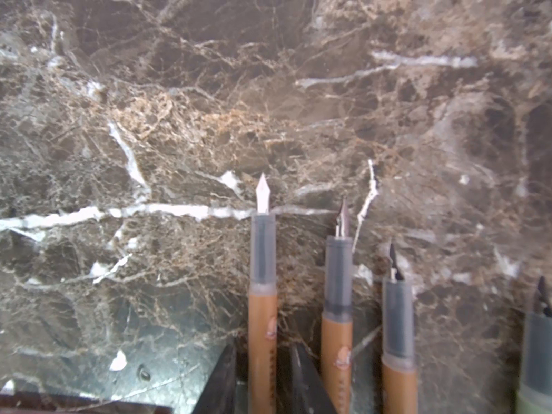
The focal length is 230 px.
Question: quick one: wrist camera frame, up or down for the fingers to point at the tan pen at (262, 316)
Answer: up

